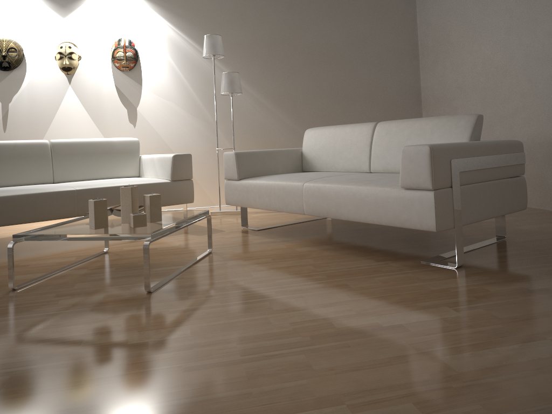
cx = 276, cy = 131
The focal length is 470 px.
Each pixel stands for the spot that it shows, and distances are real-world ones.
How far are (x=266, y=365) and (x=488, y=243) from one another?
5.89ft

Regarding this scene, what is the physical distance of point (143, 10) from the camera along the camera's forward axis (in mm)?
4816

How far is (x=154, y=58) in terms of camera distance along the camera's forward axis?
4.82 meters

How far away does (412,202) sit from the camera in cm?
219

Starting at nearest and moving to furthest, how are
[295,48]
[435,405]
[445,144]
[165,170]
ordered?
[435,405] < [445,144] < [165,170] < [295,48]

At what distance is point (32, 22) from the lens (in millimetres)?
4572

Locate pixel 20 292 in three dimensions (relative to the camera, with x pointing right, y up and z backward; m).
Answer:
(-1.15, -0.72, -2.11)

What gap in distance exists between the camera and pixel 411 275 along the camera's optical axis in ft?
6.89

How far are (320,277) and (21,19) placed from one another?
3.99 m

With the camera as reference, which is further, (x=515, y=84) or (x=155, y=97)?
(x=155, y=97)

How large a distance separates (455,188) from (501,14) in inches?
103

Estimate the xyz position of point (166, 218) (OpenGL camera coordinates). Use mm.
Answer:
(-582, -459, -2504)

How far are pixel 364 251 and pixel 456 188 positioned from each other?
667mm

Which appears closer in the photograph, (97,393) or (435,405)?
(435,405)

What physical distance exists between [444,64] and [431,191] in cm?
325

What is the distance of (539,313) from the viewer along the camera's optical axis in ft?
5.22

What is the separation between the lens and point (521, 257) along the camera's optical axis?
7.60 feet

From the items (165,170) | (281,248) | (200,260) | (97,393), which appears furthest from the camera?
(165,170)

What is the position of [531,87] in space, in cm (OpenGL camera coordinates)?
(208, 36, -384)

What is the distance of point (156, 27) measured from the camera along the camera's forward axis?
4838 millimetres

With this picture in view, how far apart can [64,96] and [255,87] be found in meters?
1.91

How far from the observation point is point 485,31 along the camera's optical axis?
14.3 feet

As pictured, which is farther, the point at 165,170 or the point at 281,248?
the point at 165,170
